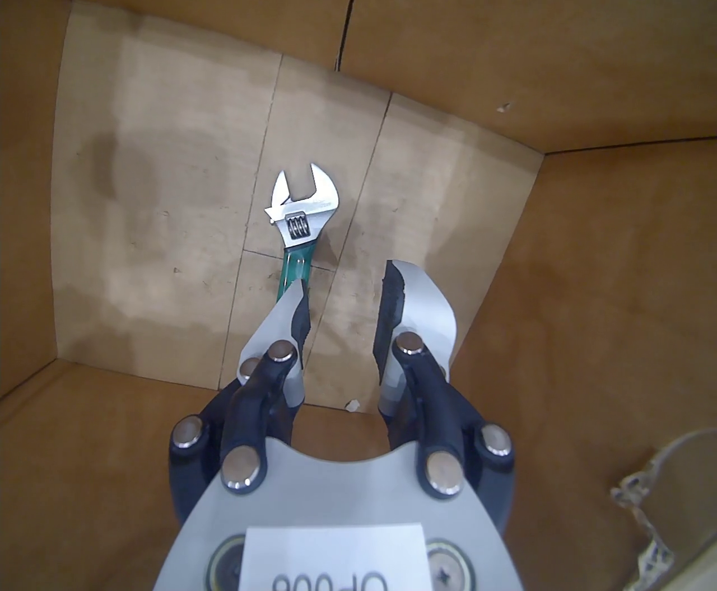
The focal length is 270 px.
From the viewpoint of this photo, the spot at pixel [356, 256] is 174 mm away.
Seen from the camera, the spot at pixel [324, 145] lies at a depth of 151 mm.
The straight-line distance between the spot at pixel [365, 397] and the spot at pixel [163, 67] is 245 mm.
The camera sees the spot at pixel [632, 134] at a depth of 104 mm.
